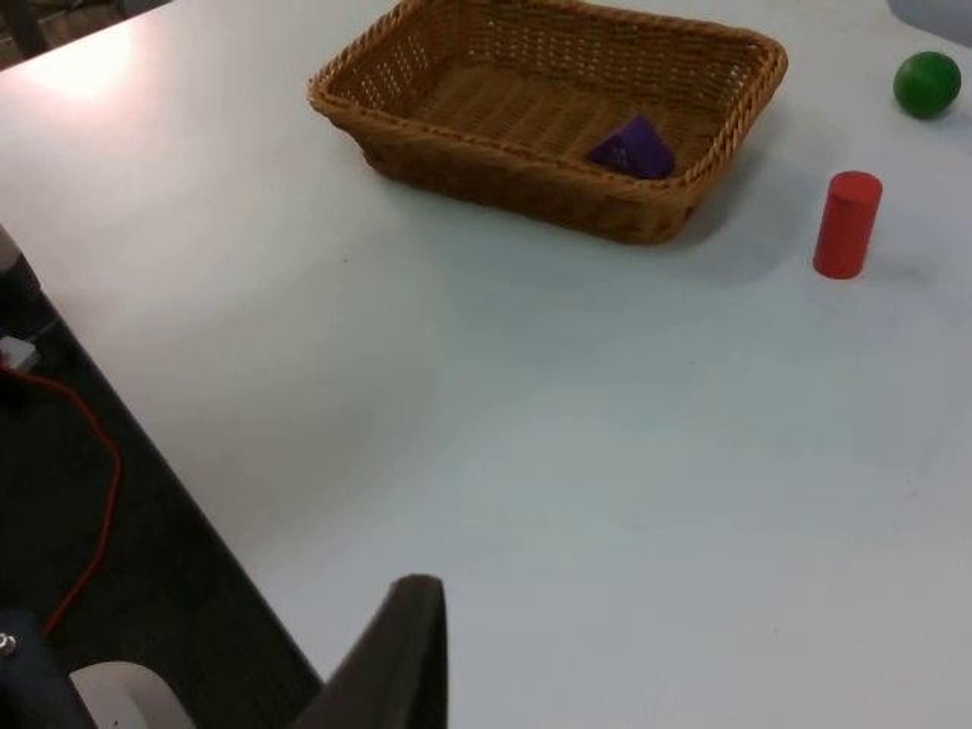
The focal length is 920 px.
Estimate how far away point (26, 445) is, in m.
1.588
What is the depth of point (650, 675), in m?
0.408
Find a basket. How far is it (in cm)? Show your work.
Pixel: (503, 173)
Opposite edges: (316, 74), (740, 145)
Apparent size = √((740 − 316)² + (145 − 74)²) = 430 px
Real size ≈ 30.3 cm
Distance = focal length × real size ÷ apparent size = 920 × 30.3 ÷ 430 = 64.8 cm
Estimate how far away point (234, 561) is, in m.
0.468
